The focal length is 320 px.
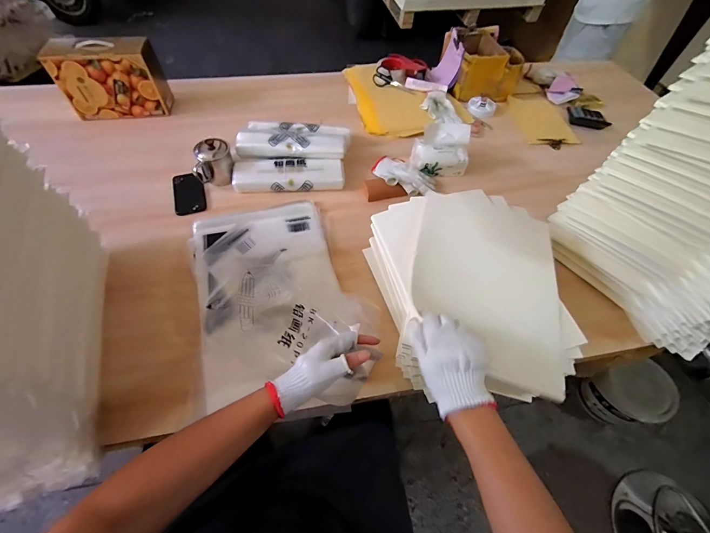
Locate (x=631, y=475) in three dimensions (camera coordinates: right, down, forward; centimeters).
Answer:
(107.8, 81.3, 126.2)

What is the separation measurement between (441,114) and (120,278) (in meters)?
0.995

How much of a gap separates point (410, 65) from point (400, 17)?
122.2 centimetres

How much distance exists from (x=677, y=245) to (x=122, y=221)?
1.197m

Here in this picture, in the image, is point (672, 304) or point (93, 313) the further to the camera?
point (672, 304)

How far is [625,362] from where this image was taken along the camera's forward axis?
111.4cm

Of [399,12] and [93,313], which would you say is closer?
[93,313]

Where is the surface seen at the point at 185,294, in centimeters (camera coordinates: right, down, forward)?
(-35.3, 5.9, 67.2)

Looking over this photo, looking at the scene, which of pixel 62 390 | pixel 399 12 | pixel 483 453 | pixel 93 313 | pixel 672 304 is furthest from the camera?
pixel 399 12

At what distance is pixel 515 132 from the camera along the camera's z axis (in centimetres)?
106.4

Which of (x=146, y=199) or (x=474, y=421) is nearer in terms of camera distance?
(x=474, y=421)

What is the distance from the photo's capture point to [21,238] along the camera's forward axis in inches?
17.10

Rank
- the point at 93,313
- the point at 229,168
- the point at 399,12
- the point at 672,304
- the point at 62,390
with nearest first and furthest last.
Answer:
the point at 62,390 → the point at 93,313 → the point at 672,304 → the point at 229,168 → the point at 399,12

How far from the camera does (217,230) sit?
76.4 centimetres

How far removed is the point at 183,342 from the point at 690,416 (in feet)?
5.673

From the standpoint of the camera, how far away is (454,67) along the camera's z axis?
112.5 cm

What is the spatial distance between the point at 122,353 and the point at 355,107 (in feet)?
3.095

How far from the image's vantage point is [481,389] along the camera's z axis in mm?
377

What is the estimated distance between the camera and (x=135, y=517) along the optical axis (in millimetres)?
314

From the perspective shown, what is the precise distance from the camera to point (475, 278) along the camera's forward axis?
596mm

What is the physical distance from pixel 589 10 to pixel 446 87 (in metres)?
0.943

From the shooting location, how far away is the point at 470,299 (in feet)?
1.895

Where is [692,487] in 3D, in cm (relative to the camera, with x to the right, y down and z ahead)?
(127.9, 83.9, 122.8)
